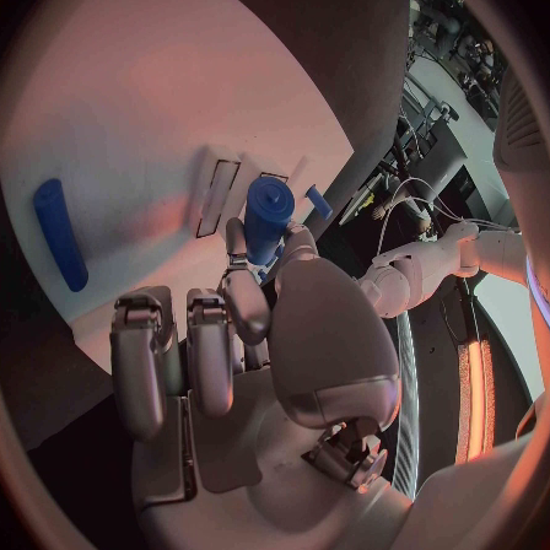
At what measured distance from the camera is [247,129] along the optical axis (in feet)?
0.30

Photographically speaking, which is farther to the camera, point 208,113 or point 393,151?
point 393,151

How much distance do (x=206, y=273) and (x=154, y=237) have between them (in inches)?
3.92

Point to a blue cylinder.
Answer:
(267,217)

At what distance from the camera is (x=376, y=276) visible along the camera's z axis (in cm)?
29.2

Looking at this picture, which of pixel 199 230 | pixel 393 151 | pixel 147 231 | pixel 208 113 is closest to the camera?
pixel 208 113

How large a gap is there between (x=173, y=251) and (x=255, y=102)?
0.360ft

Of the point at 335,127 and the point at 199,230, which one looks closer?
the point at 199,230

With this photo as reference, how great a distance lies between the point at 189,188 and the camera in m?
0.09

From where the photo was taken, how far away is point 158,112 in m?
0.05

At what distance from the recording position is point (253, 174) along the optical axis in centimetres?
10.5

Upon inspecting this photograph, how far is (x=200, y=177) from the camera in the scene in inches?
3.61

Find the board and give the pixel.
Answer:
(141,114)

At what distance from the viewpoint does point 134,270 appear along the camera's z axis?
0.10 metres

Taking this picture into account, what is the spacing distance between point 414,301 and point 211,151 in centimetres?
40.8

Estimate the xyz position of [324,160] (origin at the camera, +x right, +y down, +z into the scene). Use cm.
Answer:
(6.8, -12.5, 19.9)

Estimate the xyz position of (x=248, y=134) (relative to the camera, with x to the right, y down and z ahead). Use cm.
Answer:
(-1.8, -7.6, 9.5)

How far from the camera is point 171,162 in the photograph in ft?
0.23

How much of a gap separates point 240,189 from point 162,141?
2.29 inches
